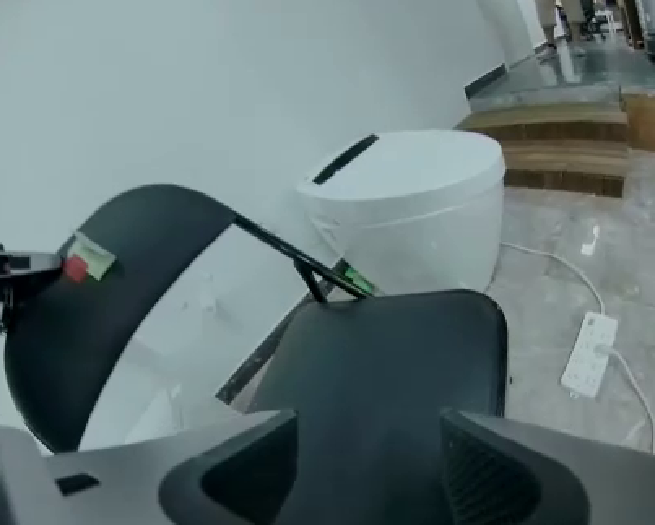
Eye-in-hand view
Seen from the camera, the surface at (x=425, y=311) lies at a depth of 31.1 centimeters.
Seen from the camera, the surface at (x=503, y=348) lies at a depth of 21.8 centimeters.
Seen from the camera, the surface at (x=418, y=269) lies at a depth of 66.6 centimeters.
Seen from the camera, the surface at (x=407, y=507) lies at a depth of 14.9 centimeters.
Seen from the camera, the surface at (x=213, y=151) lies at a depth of 87.3 centimeters.
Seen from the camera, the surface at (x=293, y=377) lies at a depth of 35.3 centimeters.
